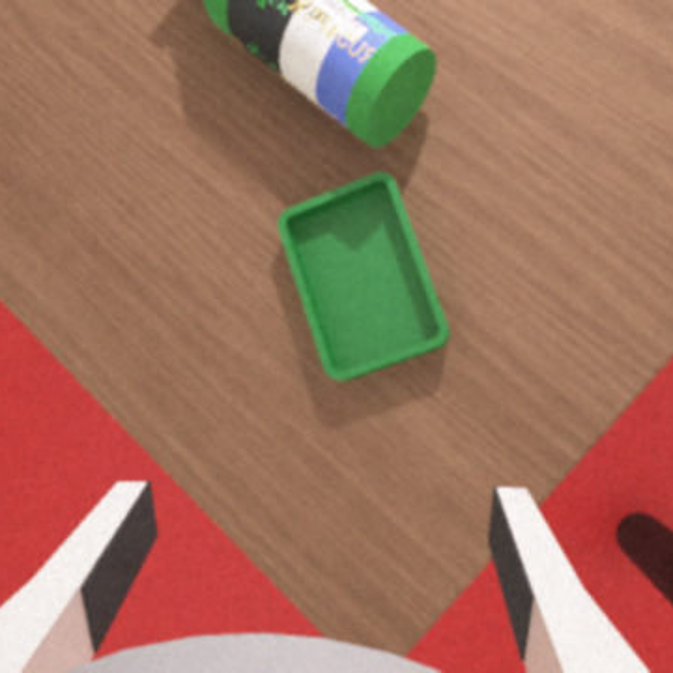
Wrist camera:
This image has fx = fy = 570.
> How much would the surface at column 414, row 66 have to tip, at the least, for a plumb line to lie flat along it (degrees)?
1 deg.
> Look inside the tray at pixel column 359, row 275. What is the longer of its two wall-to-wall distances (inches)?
4in.
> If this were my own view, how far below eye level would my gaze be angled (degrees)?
75 deg.
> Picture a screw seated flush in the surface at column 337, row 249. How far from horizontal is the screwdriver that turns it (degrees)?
90 deg.
